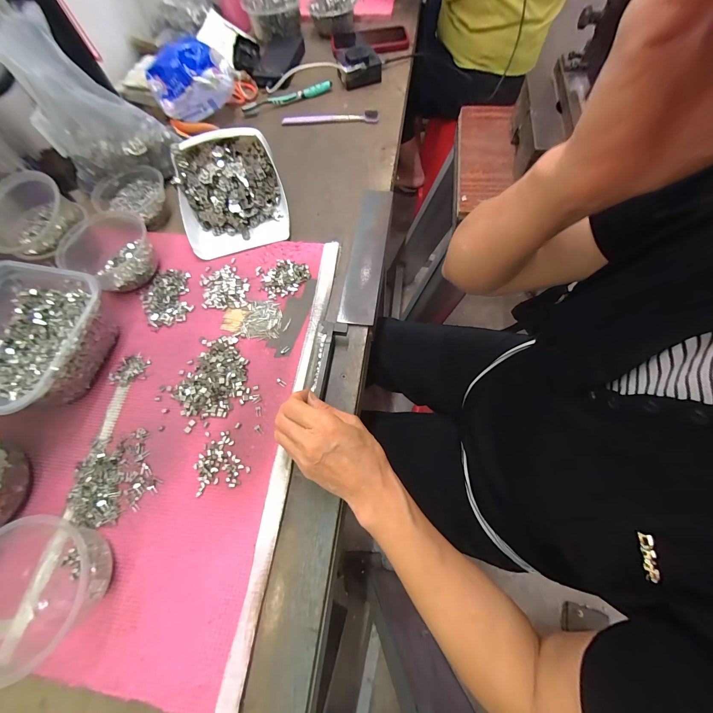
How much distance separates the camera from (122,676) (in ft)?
0.912

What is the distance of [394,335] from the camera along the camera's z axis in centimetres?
53.9

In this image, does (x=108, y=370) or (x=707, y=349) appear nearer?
(x=707, y=349)

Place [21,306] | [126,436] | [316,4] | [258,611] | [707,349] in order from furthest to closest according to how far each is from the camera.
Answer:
1. [316,4]
2. [21,306]
3. [126,436]
4. [258,611]
5. [707,349]

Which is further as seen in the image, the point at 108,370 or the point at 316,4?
the point at 316,4

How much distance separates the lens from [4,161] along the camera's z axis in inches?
17.69

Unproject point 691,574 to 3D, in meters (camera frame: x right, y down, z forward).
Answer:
(0.167, 0.109, 0.153)

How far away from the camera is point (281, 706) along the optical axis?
0.887 feet

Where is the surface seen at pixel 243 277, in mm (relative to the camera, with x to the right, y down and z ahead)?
(-162, -114, 444)

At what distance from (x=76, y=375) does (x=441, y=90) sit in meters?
1.074

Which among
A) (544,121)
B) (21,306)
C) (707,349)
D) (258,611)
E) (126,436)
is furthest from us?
(544,121)

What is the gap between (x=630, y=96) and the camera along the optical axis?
11.8 cm

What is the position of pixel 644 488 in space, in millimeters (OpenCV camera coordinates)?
(170, 78, 183)

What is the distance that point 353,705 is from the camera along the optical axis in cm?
71.1

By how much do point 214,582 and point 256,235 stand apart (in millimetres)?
441

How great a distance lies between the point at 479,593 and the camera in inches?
10.34

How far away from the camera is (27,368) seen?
1.197ft

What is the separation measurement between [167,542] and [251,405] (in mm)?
158

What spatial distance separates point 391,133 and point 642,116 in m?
0.541

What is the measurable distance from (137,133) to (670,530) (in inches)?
29.48

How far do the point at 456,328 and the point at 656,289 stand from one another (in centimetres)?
34.1

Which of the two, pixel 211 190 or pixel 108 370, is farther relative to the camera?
pixel 211 190

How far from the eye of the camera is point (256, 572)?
0.999ft
